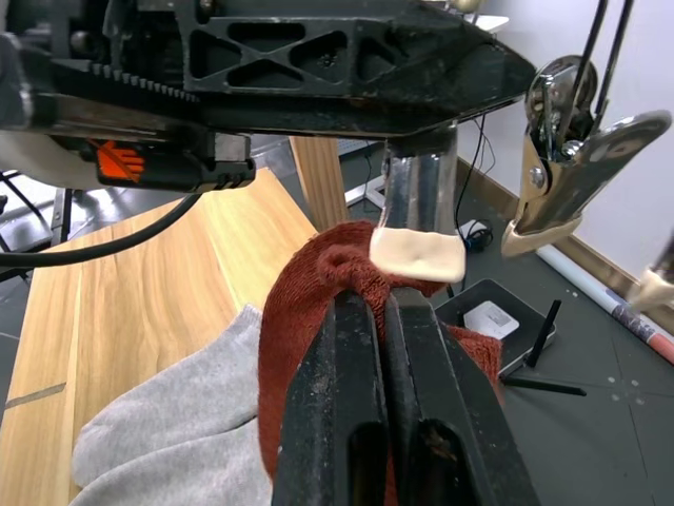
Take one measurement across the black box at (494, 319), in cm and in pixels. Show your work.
True span ≈ 22.0 cm
Edge pixels: (464, 292), (529, 351)
Span in pixels = sqrt((529 - 464)^2 + (351 - 292)^2) = 88 px
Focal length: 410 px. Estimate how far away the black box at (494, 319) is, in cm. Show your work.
Distance = focal length * true span / span in pixels = 410 * 22.0 / 88 = 102.5 cm
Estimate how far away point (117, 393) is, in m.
0.311
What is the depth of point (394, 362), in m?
0.071
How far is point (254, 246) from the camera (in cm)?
42.1
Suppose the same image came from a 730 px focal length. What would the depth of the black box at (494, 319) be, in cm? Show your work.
Distance = focal length * true span / span in pixels = 730 * 22.0 / 88 = 182.5 cm
